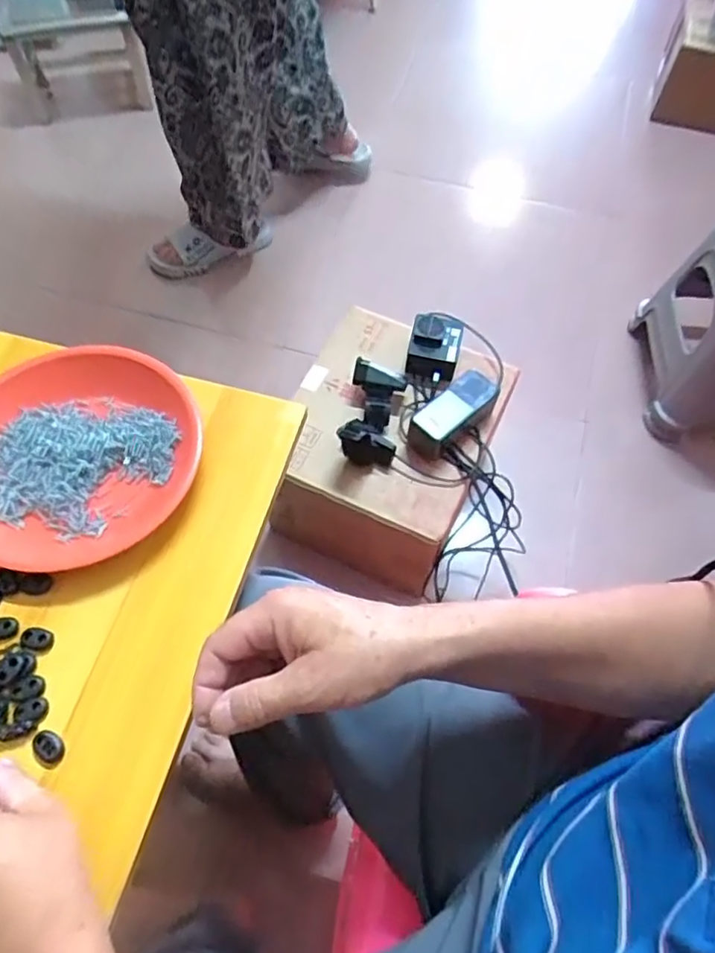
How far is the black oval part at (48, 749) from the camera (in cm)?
38.1
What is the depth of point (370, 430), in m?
0.77
